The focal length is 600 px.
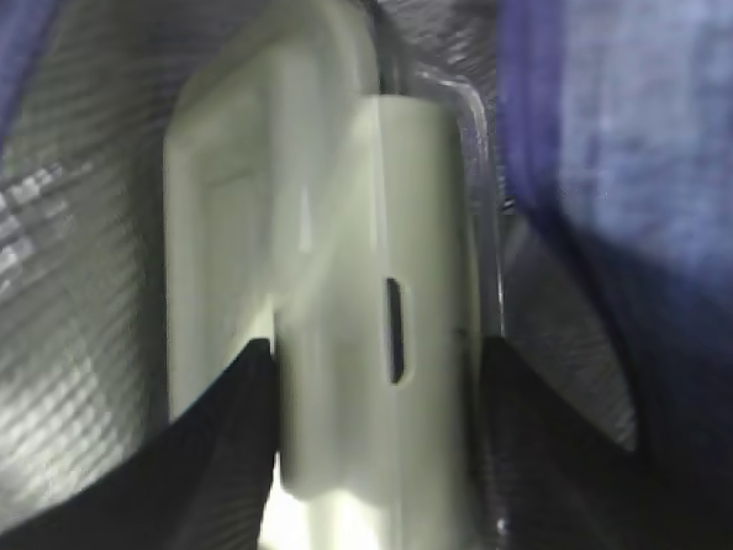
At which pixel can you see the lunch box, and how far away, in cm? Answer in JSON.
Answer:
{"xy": [353, 286], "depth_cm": 9.9}

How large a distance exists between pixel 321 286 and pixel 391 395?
21mm

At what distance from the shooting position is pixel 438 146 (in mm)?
101

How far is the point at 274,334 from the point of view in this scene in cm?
11.1

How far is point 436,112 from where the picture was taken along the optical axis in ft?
0.332

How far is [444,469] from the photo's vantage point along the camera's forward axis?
9.9cm

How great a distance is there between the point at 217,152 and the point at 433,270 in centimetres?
6.0

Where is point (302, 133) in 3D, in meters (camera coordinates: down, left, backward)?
(-0.024, 0.011, -0.103)

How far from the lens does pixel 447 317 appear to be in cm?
10.1

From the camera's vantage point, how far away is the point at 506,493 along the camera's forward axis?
96mm

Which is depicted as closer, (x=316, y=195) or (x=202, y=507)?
(x=202, y=507)

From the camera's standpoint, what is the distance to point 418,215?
9.9cm

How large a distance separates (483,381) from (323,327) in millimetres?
30

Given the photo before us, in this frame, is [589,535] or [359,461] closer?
[589,535]

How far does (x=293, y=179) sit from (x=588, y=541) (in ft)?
0.229

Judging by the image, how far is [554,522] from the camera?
73mm

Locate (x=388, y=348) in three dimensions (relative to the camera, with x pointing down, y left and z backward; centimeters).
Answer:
(1.2, -0.3, -9.7)
